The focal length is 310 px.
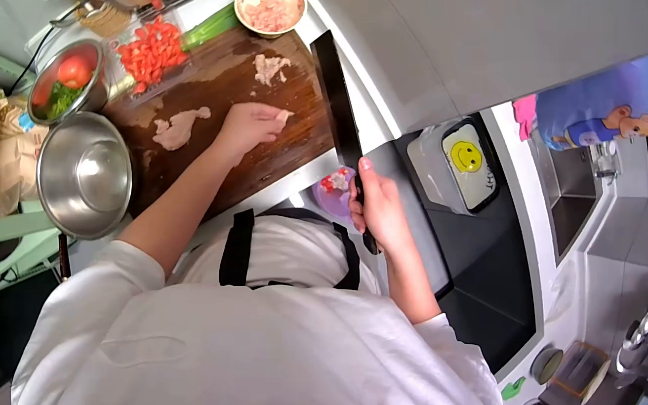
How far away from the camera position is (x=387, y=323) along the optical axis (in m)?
0.254

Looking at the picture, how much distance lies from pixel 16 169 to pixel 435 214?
1.442 metres

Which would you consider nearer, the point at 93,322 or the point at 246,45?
the point at 93,322

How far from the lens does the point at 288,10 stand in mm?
459

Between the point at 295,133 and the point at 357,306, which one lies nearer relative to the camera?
the point at 357,306

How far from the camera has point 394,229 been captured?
371mm

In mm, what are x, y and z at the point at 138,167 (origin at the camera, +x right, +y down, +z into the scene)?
(-321, -56, 457)

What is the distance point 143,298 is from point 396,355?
8.51 inches

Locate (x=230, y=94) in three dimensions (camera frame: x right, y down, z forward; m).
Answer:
(-0.160, -0.188, 0.488)

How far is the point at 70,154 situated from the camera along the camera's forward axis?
37.6cm

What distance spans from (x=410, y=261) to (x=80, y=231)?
504 millimetres

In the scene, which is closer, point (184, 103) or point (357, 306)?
point (357, 306)

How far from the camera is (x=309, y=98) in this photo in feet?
1.706

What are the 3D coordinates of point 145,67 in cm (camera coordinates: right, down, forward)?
(-31.1, -24.0, 43.3)

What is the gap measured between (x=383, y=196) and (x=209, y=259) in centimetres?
23.8

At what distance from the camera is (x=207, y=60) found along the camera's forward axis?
0.466 metres

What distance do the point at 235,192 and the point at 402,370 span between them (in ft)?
1.293

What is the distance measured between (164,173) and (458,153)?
0.781 meters

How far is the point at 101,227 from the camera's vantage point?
1.264ft

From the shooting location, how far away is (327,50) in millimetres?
350

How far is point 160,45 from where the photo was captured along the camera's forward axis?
43.6 cm
